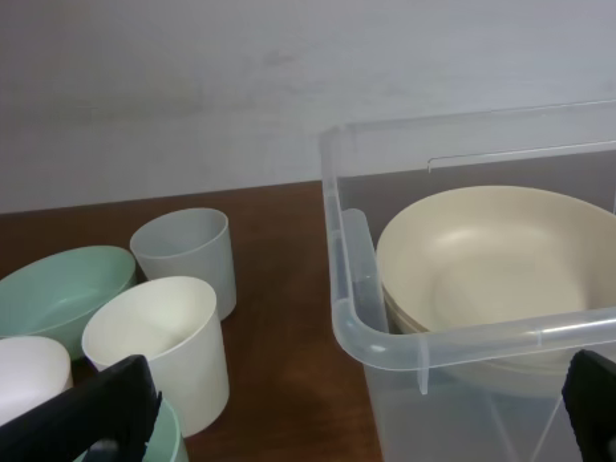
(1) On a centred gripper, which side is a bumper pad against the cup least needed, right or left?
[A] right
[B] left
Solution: [A] right
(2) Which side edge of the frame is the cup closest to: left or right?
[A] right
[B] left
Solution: [B] left
